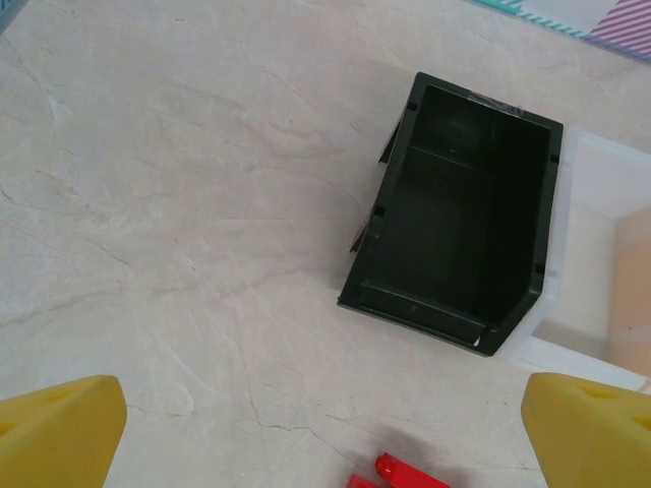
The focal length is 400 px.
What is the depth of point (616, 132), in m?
0.41
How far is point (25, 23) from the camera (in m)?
0.36
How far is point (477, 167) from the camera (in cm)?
36.3
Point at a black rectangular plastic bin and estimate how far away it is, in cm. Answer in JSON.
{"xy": [451, 244], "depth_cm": 34.3}
